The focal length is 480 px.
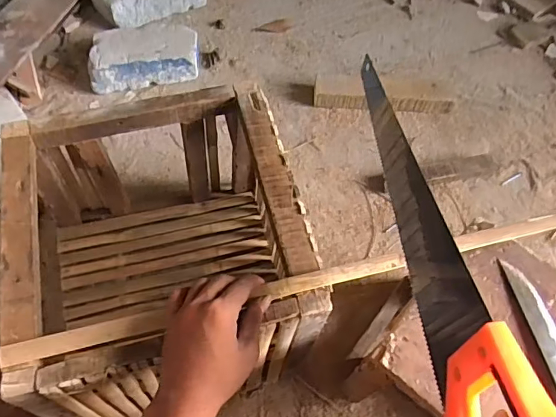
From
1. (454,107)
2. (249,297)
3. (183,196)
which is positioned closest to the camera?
(249,297)

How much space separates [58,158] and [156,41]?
0.395 metres

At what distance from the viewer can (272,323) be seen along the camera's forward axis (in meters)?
0.464

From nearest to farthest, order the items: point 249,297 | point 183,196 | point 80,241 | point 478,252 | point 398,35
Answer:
point 249,297 → point 478,252 → point 80,241 → point 183,196 → point 398,35

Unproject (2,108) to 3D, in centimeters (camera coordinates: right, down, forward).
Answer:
(-51.7, -18.9, 88.9)

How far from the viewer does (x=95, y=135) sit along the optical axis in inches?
22.93

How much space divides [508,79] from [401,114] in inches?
10.01

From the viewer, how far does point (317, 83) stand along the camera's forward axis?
940mm

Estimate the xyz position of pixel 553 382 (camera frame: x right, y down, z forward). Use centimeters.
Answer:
(27.6, 17.5, 48.8)

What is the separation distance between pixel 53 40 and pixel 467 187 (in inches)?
34.60

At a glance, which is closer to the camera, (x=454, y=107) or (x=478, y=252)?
(x=478, y=252)

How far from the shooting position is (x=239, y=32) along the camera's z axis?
3.449 feet

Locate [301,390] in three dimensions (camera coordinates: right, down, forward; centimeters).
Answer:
(3.3, 25.9, 68.0)

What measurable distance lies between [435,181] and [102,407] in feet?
2.099

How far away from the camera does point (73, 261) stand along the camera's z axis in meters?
0.724

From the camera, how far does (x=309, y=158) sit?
0.892 metres

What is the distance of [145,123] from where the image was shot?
1.950 ft

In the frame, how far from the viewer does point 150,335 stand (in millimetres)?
441

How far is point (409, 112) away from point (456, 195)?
198 millimetres

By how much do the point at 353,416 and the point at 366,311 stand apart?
6.15 inches

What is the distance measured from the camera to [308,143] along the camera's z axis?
90.9 cm

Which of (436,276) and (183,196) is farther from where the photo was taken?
(183,196)

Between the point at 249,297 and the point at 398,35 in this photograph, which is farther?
the point at 398,35
